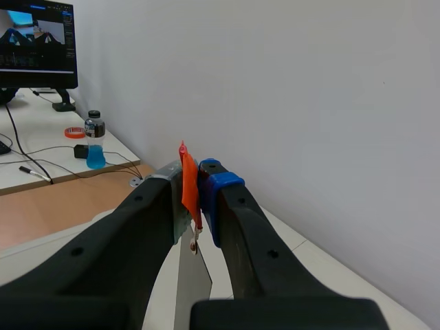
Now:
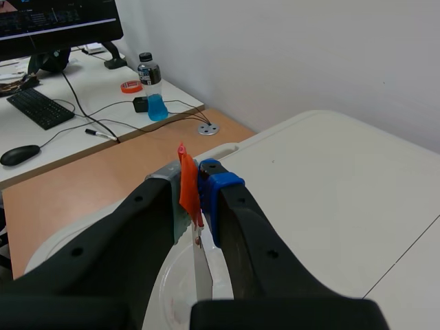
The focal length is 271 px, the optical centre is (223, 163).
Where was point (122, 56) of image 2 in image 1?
[71, 101]
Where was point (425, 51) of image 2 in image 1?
[287, 156]
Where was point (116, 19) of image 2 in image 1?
[74, 72]
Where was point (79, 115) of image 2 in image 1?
[16, 151]
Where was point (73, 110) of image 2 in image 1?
[10, 145]
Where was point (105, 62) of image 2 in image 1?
[53, 104]
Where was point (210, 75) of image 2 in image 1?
[149, 137]
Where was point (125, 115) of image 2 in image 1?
[63, 158]
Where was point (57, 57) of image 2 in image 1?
[4, 91]
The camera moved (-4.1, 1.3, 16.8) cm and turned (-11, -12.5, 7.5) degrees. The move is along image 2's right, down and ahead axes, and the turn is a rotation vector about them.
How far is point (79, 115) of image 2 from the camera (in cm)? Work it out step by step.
In image 1: (16, 151)
Lens distortion: too large to triangulate
Depth ≈ 98.4 cm
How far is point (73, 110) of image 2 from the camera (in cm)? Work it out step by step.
In image 1: (10, 145)
Lens distortion: too large to triangulate
Depth ≈ 101.4 cm
